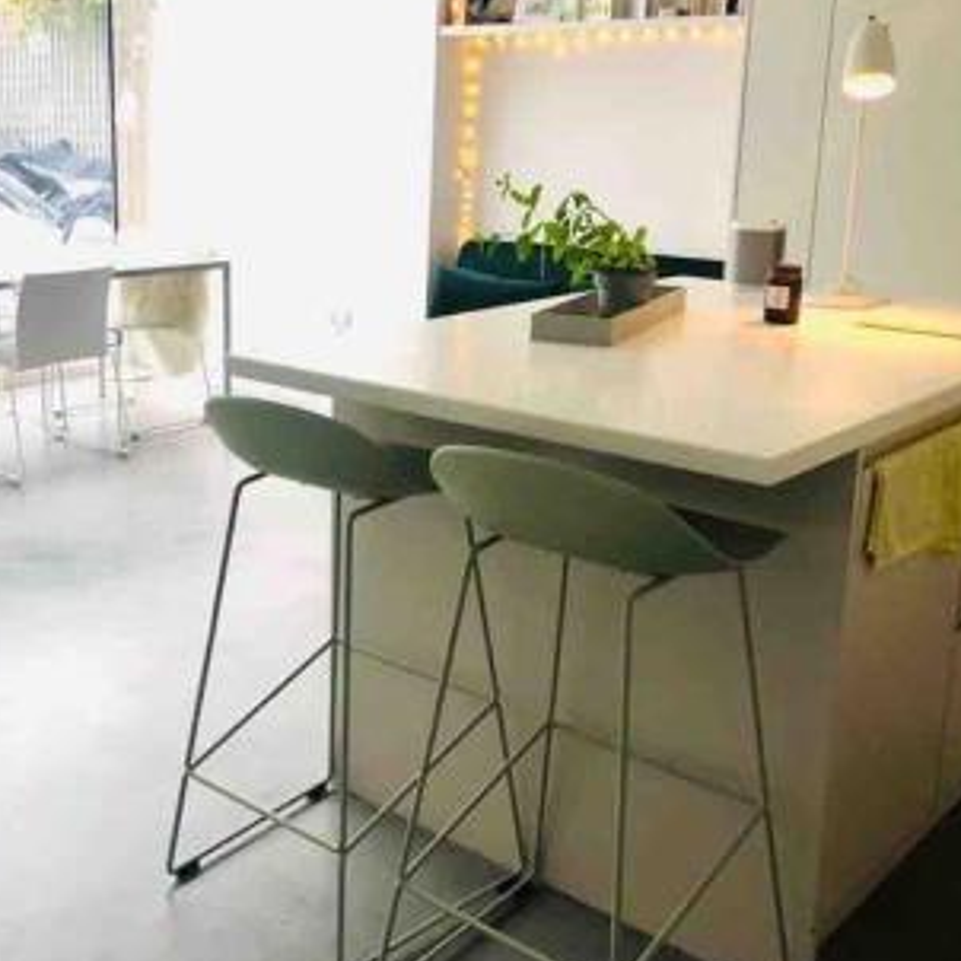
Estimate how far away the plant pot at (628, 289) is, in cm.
258.6
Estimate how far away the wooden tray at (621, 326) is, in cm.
251.8
